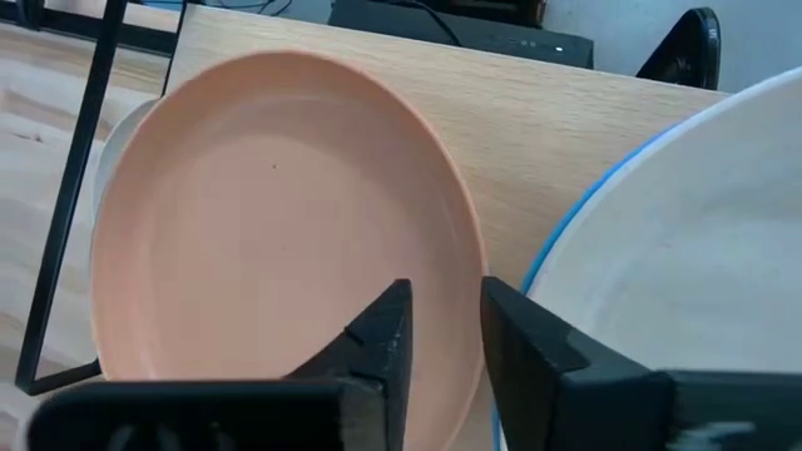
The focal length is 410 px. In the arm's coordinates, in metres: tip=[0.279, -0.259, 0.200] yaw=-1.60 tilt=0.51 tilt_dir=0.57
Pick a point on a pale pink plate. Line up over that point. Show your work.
Pale pink plate: at (277, 214)
Going straight down, the gripper lands at: (469, 284)
Gap right in the image ~ -0.091 m
Gap up in the image ~ 0.028 m
Image right, in the arm's axes = (cos(yaw), sin(yaw)) = (cos(-1.60), sin(-1.60)) = (-0.029, -1.000)
Image up, in the arm's axes = (-sin(yaw), cos(yaw)) = (1.000, -0.029)
Move = gap right * image right + gap up * image up = -0.091 * (-0.029, -1.000) + 0.028 * (1.000, -0.029) = (0.031, 0.090) m
Goal = tip + move = (0.279, -0.259) + (0.031, 0.090) = (0.310, -0.169) m
Distance to move = sqrt(0.031**2 + 0.090**2) = 0.095 m
Lined up before moving (within 0.02 m)? 0.095 >= 0.02, so no
